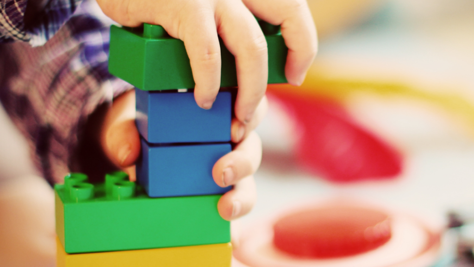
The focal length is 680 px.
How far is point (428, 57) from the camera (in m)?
0.50
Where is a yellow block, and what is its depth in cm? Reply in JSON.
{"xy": [151, 258], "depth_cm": 25.6}
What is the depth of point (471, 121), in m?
0.50
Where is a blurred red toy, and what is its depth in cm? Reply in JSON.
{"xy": [336, 140], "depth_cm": 50.9}
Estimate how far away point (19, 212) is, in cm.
37.1
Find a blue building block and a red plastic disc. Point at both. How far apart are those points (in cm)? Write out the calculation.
Blue building block: at (182, 117), depth ≈ 25.1 cm
Red plastic disc: at (332, 232), depth ≈ 39.5 cm
Offset in the image plane ≈ 9.8 cm
Depth offset = 39.5 − 25.1 = 14.4 cm
Distance = √(offset in the image plane² + depth offset²) = √(9.8² + 14.4²) = 17.4 cm
